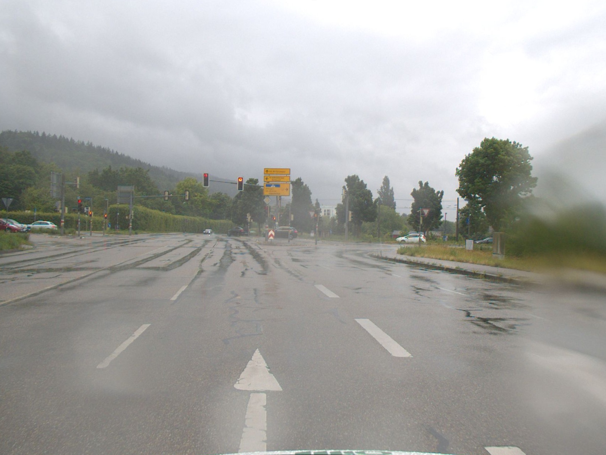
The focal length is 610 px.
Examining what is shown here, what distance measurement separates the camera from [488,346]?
7.99 m

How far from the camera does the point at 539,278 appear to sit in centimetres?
1849

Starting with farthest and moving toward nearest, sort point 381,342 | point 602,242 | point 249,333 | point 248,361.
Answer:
point 602,242
point 249,333
point 381,342
point 248,361

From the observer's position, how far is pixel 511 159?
167 ft

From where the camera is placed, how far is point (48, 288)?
14842mm

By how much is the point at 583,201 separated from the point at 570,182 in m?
11.5

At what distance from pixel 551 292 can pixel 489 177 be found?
128 ft

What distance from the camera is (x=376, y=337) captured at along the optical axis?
858cm

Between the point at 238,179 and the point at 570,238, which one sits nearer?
the point at 570,238

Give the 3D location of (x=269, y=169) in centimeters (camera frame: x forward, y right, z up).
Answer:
(6023, -325, 545)

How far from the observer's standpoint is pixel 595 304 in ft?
43.9

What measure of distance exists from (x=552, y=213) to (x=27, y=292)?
38.6 metres

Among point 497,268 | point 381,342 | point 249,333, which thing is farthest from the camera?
point 497,268

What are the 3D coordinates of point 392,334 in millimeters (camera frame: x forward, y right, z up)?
(8819, 1293, -1477)

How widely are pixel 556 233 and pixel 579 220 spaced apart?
88.0 inches

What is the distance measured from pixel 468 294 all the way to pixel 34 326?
32.8 feet

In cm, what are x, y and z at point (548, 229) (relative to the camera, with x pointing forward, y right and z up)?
(4326, 1744, -13)

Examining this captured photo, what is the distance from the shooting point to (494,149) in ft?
168

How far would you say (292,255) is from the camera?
60.2m

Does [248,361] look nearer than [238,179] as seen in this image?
Yes

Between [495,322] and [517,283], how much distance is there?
32.0 ft

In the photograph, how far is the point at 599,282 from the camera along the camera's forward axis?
17.9 metres

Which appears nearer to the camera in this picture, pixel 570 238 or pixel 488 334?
pixel 488 334
